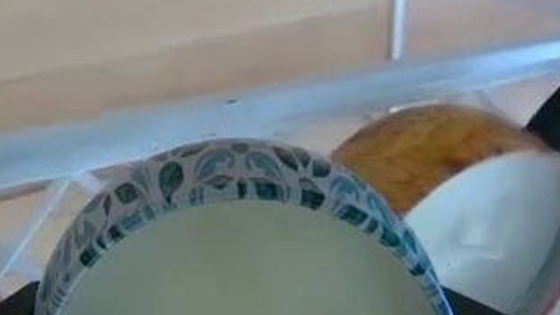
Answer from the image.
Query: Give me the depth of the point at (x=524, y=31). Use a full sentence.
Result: Seen from the camera, the point at (x=524, y=31) lies at a depth of 0.360m.
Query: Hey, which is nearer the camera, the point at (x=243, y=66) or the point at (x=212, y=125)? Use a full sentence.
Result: The point at (x=243, y=66) and the point at (x=212, y=125) differ in depth, and the closer of them is the point at (x=212, y=125).
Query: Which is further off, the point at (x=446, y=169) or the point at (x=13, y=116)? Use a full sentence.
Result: Between the point at (x=446, y=169) and the point at (x=13, y=116), the greater distance from the camera belongs to the point at (x=13, y=116).
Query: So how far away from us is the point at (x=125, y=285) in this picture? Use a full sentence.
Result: The depth of the point at (x=125, y=285) is 0.082m.
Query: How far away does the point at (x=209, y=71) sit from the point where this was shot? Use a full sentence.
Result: The point at (x=209, y=71) lies at roughly 0.283m from the camera.
